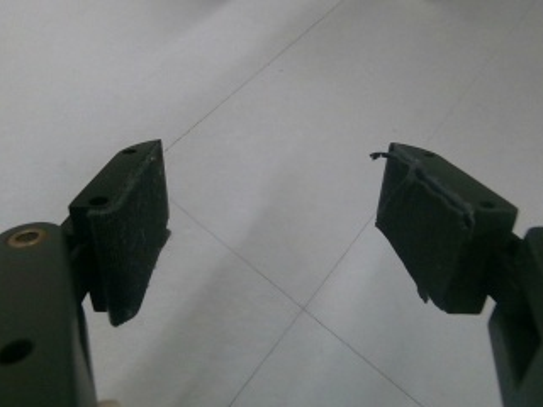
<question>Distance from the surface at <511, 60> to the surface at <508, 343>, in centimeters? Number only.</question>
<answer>20.1</answer>
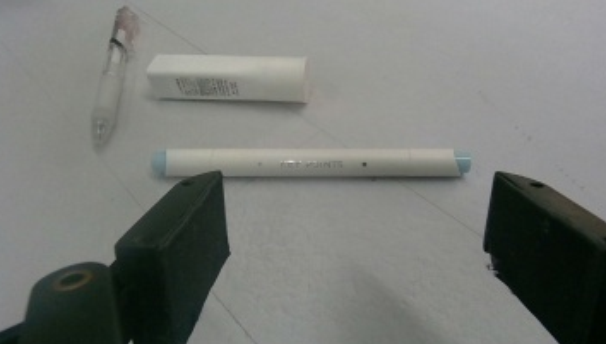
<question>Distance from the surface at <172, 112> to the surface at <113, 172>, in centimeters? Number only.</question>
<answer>4.7</answer>
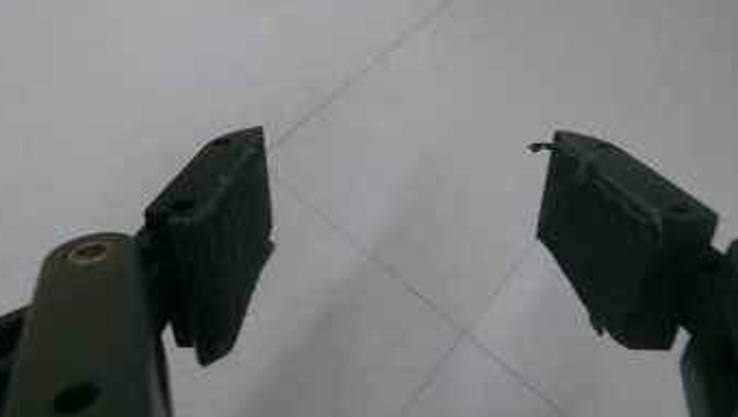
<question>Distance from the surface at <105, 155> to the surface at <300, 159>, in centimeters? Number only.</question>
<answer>7.1</answer>
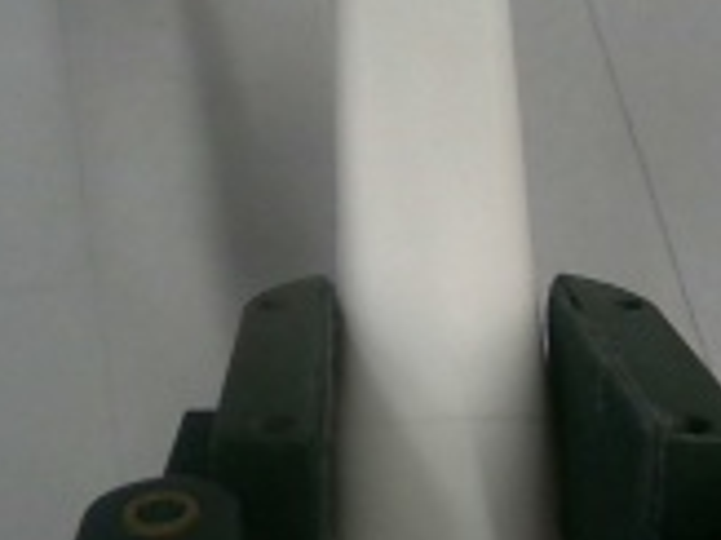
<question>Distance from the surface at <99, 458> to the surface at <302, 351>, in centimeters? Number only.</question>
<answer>7.2</answer>
